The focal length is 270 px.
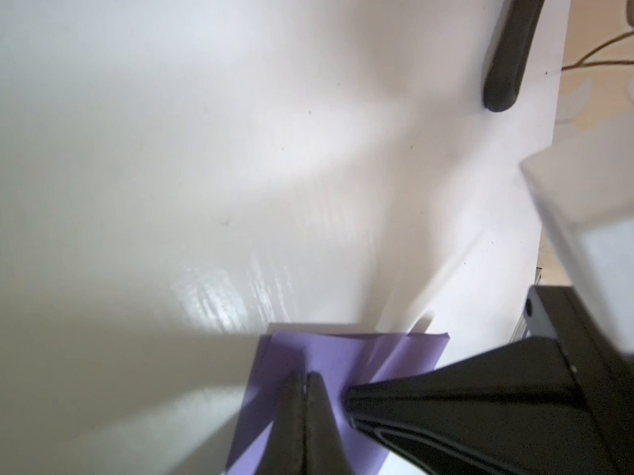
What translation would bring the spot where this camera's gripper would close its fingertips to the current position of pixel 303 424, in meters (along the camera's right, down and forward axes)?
(0.001, -0.002, -0.023)

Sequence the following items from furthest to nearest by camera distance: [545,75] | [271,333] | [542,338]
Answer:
[545,75], [542,338], [271,333]

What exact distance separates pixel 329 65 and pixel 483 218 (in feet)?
0.642

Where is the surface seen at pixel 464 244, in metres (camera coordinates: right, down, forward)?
(0.108, 0.004, 0.201)

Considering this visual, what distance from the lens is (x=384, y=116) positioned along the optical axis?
0.351 feet

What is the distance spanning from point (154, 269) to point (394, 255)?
10.5 cm

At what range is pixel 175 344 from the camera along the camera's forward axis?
66 mm

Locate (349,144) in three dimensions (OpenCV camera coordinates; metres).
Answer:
(0.011, -0.031, 0.095)

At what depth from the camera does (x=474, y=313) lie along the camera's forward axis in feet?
0.823

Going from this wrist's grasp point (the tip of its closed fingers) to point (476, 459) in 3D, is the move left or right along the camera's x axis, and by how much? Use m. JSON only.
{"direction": "right", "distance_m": 0.060}

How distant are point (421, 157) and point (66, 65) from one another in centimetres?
13.2

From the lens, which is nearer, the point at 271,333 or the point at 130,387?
the point at 130,387

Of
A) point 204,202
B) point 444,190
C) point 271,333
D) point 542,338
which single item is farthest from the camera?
point 444,190

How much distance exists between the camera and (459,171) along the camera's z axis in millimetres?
173

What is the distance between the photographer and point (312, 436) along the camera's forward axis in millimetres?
67

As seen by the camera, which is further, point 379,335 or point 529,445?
point 379,335

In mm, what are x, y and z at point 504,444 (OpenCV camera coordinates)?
(62, 65, 92)

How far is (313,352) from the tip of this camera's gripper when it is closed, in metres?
0.011

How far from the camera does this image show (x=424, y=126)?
0.132 meters

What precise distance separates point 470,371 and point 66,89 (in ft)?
0.481

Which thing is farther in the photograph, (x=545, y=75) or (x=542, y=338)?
(x=545, y=75)

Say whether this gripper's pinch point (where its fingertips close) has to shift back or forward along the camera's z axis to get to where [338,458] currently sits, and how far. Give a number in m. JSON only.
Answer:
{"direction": "back", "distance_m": 0.034}

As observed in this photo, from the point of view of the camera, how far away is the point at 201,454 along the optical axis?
76mm

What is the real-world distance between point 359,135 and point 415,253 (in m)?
0.076

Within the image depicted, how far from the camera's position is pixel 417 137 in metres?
0.129

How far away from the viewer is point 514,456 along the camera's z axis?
0.293ft

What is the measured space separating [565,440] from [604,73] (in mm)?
520
